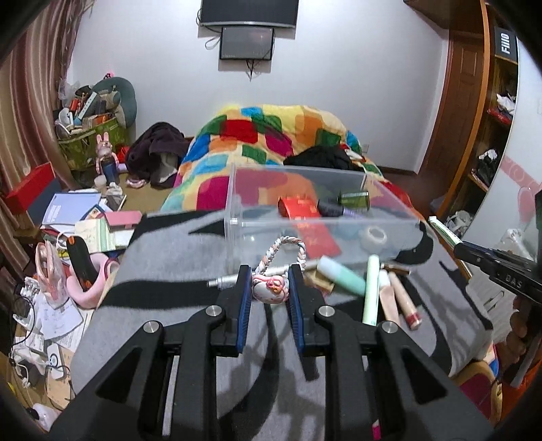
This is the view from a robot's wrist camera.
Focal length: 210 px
Prompt: Is the spot at (216, 69) more in the foreground than the spot at (188, 115)?
Options: No | Yes
Response: Yes

Prompt: Estimate depth: the spot at (184, 111).
Options: 2.97 m | 1.46 m
Response: 1.46 m

Prompt: Tell me how much more distant the spot at (134, 77) is than the spot at (425, 334).
Options: 2.06 m | 0.98 m
Response: 0.98 m

